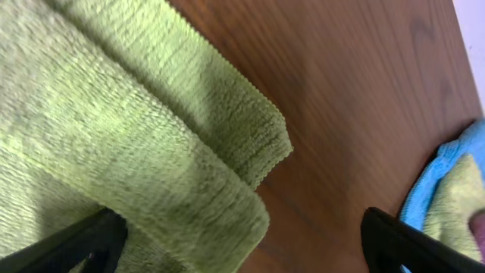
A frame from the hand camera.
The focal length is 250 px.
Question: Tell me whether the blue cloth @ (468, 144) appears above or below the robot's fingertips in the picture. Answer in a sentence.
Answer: In the picture, the blue cloth @ (468, 144) is above the robot's fingertips.

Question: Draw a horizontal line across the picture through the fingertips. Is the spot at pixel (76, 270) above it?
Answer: No.

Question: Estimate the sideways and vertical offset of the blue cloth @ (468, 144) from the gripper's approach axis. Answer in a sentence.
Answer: It's 10.2 inches right and 2.1 inches down.

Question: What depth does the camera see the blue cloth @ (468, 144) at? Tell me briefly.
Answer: 11.0 inches from the camera.

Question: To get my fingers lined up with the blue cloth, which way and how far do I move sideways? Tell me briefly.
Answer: Maybe 10.2 inches right.

